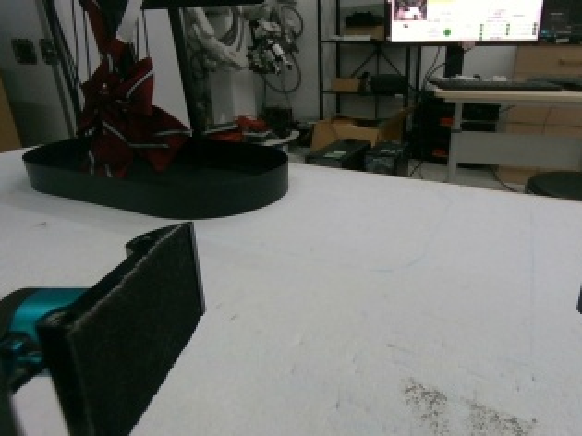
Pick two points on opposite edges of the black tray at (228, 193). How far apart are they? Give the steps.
True size ≈ 25.3 cm
Opposite edges: (30, 177), (286, 181)
Size in the image = √((286 - 30)² + (181 - 177)²) = 256 px
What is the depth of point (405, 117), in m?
2.87
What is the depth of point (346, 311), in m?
0.22
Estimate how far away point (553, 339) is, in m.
0.20
